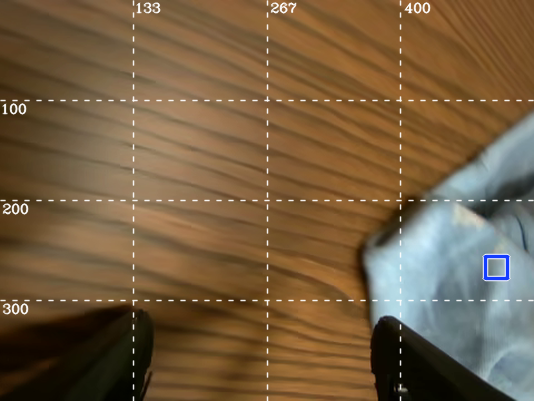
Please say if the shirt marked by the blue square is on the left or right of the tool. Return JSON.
{"result": "right"}
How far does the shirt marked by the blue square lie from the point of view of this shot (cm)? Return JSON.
{"result_cm": 14.5}
